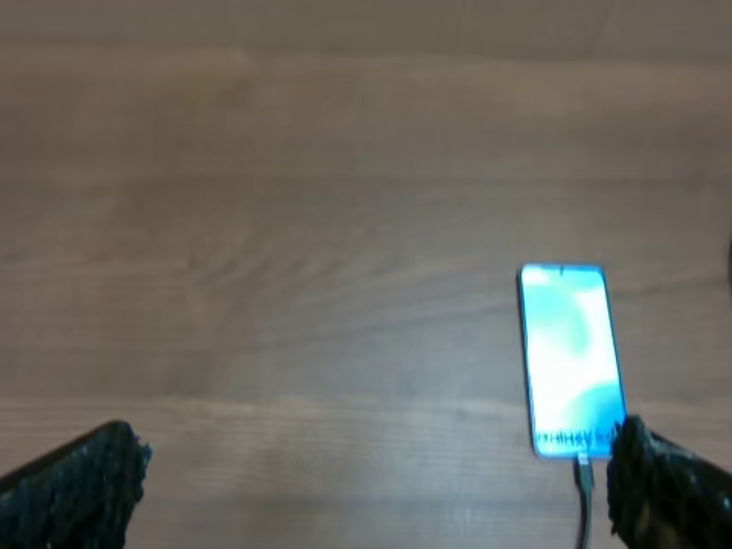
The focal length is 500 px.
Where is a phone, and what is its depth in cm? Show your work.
Pixel: (575, 395)
Opposite edges: (564, 265), (581, 455)
Apparent span = √((581 − 564)² + (455 − 265)²) = 191 px
Physical span ≈ 15.7 cm
Distance from the camera = focal length × physical span / apparent span = 500 × 15.7 / 191 = 41.1 cm
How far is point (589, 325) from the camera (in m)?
0.416
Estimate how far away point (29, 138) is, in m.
0.484
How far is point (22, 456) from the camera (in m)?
0.372
